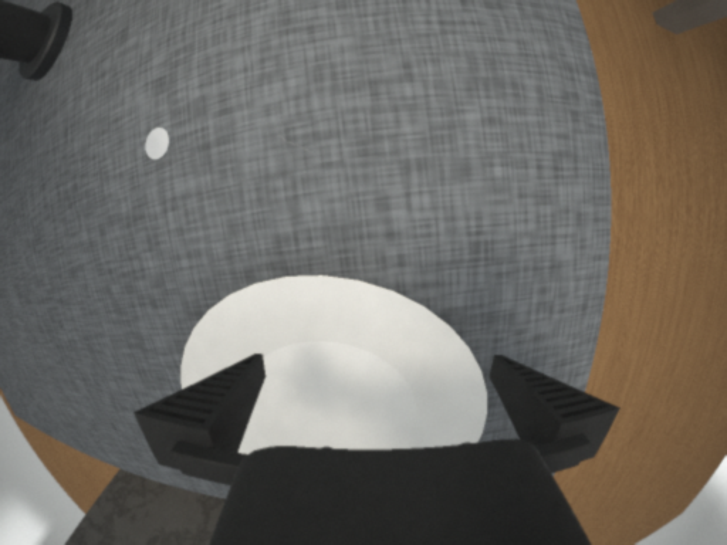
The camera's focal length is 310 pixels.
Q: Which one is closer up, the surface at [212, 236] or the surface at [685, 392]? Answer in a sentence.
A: Checking the surface at [212, 236] against the surface at [685, 392], the one with less depth is the surface at [212, 236].
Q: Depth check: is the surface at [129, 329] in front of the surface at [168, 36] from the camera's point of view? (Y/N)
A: N
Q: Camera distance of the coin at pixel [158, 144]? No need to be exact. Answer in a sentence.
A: The coin at pixel [158, 144] sits 17 cm from the camera.
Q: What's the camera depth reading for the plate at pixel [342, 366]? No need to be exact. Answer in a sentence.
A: Along the camera's viewing axis, the plate at pixel [342, 366] is 20 cm out.
